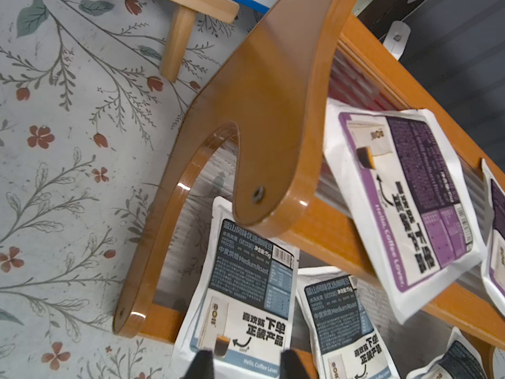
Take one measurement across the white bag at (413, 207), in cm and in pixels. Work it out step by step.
Actual span ≈ 9.0 cm
Opposite edges: (371, 111), (448, 285)
Apparent span = √((448 − 371)² + (285 − 111)²) = 190 px
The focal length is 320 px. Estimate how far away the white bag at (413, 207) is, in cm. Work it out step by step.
Distance = focal length × actual span / apparent span = 320 × 9.0 / 190 = 15.2 cm
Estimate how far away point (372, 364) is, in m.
0.29
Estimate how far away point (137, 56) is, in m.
0.28
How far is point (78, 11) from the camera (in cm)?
26.3
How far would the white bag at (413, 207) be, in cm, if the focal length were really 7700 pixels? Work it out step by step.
Distance = focal length × actual span / apparent span = 7700 × 9.0 / 190 = 364.7 cm
